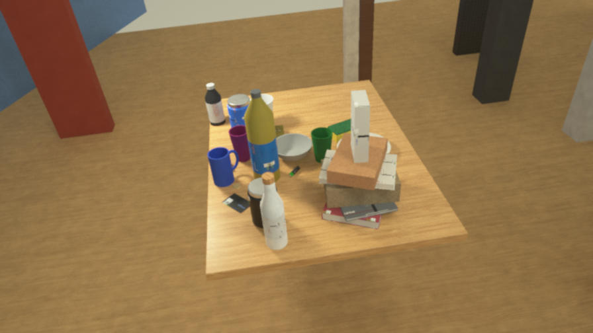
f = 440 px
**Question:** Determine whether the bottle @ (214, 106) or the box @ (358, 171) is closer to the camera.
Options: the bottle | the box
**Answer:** the box

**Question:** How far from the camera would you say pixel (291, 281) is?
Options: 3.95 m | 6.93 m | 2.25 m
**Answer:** 2.25 m

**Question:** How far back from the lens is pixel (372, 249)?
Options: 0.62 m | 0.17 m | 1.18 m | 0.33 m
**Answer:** 1.18 m

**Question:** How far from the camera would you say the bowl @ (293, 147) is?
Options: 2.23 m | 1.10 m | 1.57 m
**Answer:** 1.57 m

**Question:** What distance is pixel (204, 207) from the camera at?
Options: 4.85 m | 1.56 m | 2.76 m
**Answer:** 2.76 m

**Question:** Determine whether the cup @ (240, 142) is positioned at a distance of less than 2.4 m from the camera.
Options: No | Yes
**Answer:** Yes

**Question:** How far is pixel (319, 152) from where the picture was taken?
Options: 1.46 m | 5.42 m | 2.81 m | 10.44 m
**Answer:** 1.46 m

